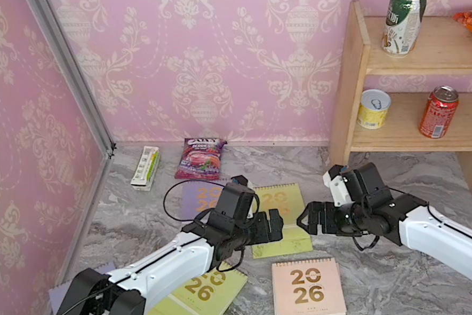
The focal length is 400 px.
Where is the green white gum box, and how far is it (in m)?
(144, 174), 1.095 m
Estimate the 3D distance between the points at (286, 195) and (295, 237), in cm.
13.2
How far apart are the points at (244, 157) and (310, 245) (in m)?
0.36
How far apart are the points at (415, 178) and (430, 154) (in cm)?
12.1
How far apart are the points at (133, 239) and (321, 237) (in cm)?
48.5
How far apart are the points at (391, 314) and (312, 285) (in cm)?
19.0
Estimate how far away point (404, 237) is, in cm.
63.2
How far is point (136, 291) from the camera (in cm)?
48.3
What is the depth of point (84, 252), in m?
1.00
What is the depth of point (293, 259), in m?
0.99
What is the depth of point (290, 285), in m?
0.90
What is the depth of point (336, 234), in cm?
79.6
